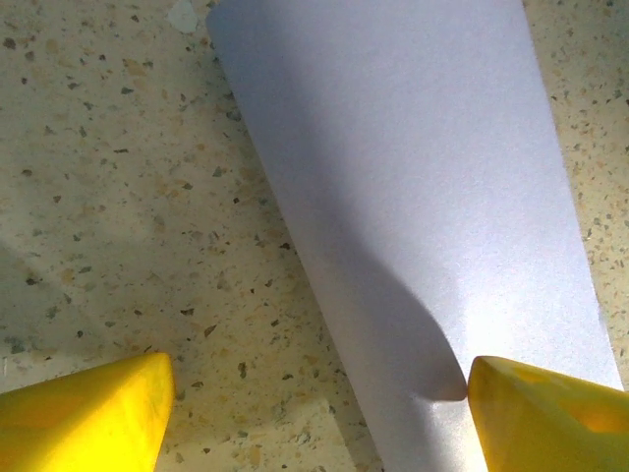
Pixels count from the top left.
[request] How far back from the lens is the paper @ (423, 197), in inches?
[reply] 3.6 in
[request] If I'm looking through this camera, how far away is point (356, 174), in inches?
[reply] 3.5 in
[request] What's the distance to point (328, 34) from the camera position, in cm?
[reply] 9.7 cm
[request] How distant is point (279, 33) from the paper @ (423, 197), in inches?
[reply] 2.1 in
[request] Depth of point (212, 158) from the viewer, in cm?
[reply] 10.1 cm
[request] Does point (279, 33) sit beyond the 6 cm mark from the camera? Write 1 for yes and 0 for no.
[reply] 1
